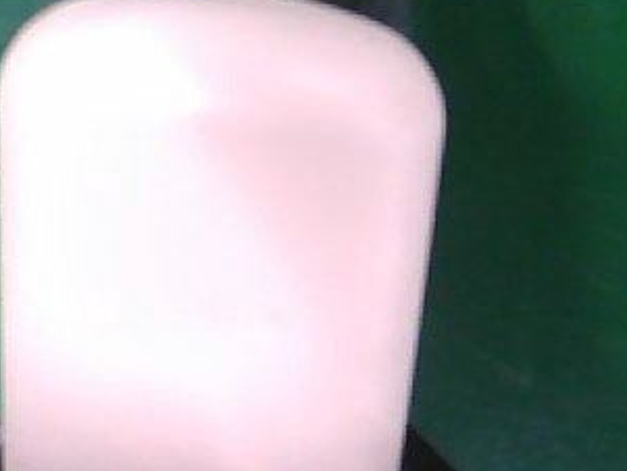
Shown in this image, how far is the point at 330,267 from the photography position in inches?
3.86

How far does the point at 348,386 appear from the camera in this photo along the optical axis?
10.1 centimetres

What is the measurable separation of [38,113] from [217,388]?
31 millimetres

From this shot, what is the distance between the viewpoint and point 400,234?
0.338 feet

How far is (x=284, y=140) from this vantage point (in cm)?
9.4

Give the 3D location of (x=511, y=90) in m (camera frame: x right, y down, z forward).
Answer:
(0.029, -0.021, 0.157)

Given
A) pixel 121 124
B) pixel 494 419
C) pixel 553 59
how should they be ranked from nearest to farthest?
pixel 121 124
pixel 553 59
pixel 494 419

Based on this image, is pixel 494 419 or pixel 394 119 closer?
pixel 394 119

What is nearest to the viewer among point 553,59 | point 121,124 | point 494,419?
point 121,124

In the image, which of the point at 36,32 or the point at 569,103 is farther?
the point at 569,103

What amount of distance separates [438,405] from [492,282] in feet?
0.079

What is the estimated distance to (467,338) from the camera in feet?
0.564

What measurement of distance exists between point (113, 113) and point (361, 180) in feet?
0.079

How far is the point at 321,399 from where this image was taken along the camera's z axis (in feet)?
0.328

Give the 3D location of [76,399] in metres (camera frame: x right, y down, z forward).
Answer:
(-0.023, 0.016, 0.098)

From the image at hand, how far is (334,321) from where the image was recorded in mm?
99

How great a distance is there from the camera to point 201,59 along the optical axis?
9.3 centimetres

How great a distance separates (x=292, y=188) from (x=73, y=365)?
0.027 meters

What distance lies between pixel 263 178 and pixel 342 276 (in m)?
0.012

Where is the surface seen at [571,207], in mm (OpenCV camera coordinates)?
(39, -4, 162)

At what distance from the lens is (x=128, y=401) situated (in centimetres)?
9.7

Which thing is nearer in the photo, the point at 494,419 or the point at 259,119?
the point at 259,119
